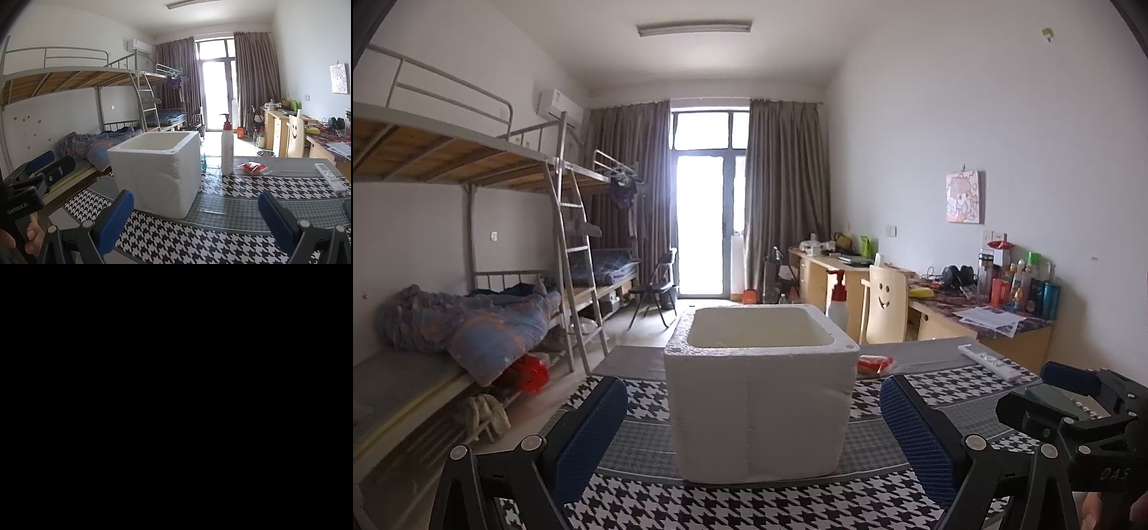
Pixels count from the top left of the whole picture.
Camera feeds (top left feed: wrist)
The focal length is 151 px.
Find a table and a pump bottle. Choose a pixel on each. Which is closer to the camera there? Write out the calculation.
Table: at (220, 239), depth: about 25.0 cm
Pump bottle: at (226, 150), depth: about 45.7 cm
Depths: 25.0 < 45.7
Closer: table
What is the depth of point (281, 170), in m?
0.470
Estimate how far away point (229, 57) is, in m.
3.411
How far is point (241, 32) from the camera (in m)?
2.908
